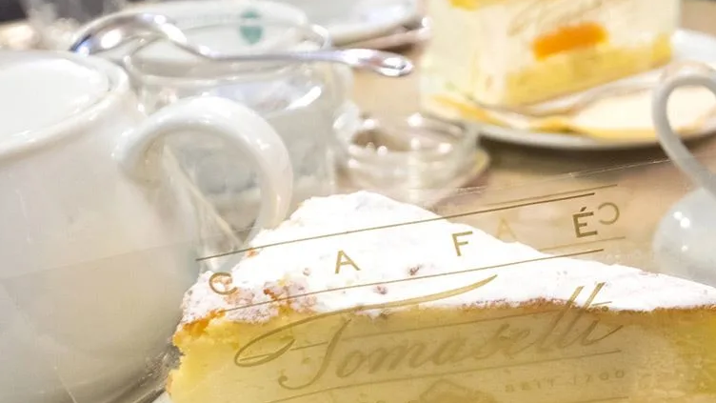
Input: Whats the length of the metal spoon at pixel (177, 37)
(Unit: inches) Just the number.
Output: 4.9
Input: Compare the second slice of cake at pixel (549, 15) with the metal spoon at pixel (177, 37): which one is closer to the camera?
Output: metal spoon
